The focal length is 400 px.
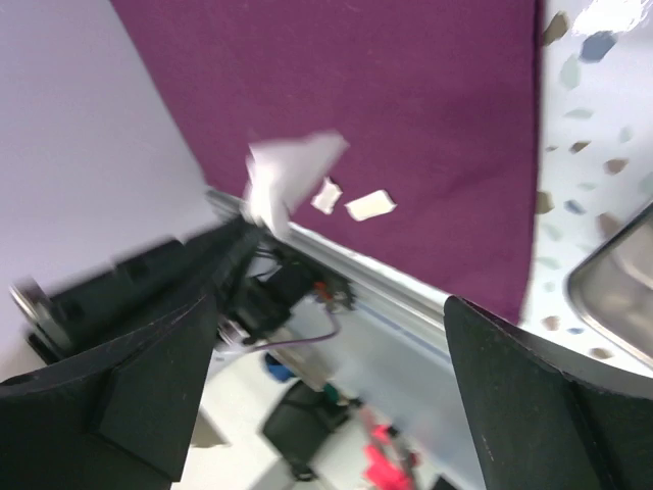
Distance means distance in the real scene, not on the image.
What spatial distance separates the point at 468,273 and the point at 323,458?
196.4 centimetres

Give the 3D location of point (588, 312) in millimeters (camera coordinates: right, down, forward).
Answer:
(146, 35, 229)

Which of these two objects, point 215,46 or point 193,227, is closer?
point 215,46

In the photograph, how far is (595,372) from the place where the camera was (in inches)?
2.92

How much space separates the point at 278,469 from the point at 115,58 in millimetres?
2127

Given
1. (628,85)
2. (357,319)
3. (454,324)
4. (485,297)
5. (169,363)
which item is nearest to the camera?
(169,363)

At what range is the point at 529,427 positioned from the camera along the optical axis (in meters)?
0.083

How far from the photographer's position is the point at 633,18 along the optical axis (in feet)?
0.547

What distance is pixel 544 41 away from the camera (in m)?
0.195

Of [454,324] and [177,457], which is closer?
[177,457]

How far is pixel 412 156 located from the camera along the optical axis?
310mm

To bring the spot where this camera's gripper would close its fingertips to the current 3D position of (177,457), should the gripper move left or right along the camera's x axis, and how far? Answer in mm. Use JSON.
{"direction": "left", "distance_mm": 41}

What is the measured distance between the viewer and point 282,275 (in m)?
0.608

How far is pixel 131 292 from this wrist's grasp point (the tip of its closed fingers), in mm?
109

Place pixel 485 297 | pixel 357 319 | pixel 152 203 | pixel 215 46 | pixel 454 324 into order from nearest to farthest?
pixel 454 324 → pixel 485 297 → pixel 215 46 → pixel 357 319 → pixel 152 203

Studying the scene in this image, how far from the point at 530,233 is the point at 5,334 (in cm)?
75.4

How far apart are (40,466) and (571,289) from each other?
0.243 m

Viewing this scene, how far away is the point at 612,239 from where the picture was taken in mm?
189

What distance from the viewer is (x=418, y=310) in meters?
0.477

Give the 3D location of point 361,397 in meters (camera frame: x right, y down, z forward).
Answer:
(0.066, 0.352, 0.966)

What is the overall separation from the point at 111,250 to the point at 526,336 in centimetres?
75.0

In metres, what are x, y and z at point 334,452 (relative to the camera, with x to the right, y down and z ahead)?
(-0.001, 1.020, 2.023)

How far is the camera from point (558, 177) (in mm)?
237

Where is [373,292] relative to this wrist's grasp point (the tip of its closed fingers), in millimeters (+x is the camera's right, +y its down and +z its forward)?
(54, 36, 383)

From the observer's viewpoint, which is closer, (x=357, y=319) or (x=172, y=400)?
(x=172, y=400)

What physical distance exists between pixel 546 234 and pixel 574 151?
0.067m

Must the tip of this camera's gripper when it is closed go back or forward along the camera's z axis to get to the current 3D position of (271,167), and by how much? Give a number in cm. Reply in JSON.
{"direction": "forward", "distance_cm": 4.5}
